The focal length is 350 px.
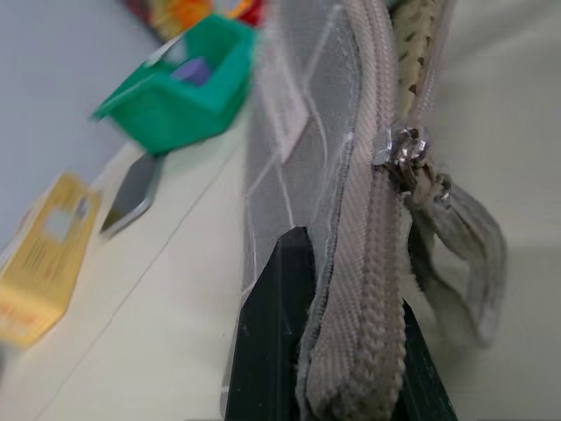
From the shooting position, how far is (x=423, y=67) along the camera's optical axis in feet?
0.253

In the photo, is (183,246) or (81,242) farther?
(81,242)

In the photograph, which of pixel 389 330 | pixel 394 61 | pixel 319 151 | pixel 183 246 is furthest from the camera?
pixel 183 246

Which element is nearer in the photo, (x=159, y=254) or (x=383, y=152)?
(x=383, y=152)

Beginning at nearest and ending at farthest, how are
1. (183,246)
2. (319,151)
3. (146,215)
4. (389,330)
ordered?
1. (389,330)
2. (319,151)
3. (183,246)
4. (146,215)

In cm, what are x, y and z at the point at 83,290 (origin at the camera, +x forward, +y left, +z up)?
(32.6, 18.6, -7.5)

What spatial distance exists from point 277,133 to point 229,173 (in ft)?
0.492

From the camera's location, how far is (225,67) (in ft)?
1.095

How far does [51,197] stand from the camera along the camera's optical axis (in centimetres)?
40.4

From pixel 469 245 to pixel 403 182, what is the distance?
33mm

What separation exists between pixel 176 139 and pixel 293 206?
0.296 m

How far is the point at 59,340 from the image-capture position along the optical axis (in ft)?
0.960

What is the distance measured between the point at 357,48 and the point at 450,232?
48mm

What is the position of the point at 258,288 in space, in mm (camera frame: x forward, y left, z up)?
(70, 4, -16)

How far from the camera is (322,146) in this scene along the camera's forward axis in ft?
0.311

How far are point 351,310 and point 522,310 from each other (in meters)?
0.059

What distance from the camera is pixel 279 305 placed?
64 mm

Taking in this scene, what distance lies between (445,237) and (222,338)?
0.402ft

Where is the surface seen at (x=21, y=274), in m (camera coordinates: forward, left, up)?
(0.310, 0.233, -0.057)

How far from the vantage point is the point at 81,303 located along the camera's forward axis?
12.29 inches

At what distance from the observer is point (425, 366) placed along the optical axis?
5.7 cm

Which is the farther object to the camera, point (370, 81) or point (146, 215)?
point (146, 215)

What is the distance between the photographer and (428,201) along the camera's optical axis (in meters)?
0.068
